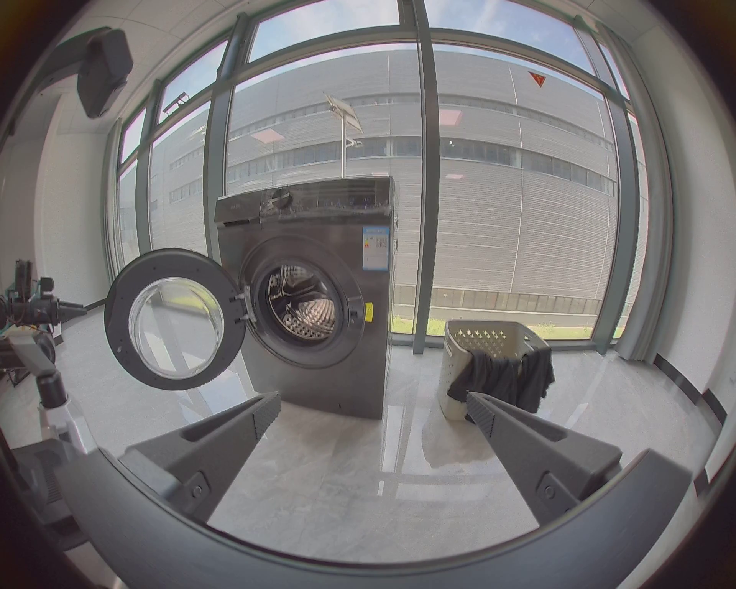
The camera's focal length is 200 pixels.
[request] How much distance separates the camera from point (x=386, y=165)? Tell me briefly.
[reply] Point (x=386, y=165) sits 96.3cm from the camera.
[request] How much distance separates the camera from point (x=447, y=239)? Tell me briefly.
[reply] Point (x=447, y=239) sits 102.5cm from the camera.
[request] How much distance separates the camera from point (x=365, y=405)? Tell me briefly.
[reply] Point (x=365, y=405) sits 66.2cm from the camera.
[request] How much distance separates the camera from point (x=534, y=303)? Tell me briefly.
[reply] Point (x=534, y=303) sits 103.5cm from the camera.
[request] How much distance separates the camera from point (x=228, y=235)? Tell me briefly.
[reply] Point (x=228, y=235) sits 55.2cm from the camera.
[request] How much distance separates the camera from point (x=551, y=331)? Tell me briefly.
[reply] Point (x=551, y=331) sits 106.4cm from the camera.
